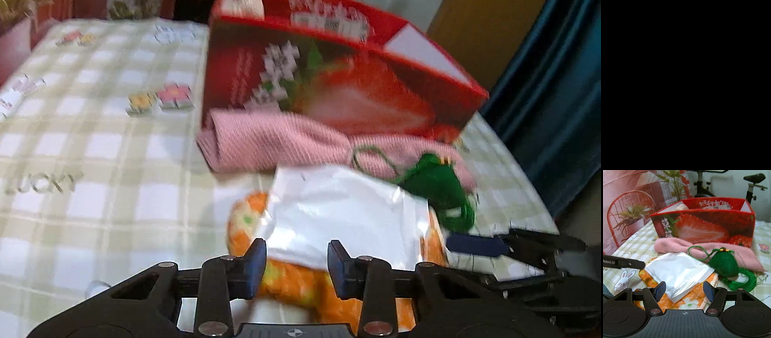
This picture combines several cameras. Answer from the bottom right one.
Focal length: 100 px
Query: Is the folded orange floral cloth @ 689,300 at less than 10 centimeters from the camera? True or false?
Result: False.
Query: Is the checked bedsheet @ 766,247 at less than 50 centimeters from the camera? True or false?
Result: True.
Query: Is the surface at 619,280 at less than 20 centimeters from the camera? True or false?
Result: False.
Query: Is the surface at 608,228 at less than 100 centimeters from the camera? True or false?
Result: True.
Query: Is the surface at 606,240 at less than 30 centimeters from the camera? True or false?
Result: False.
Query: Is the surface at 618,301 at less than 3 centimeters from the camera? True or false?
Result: False.
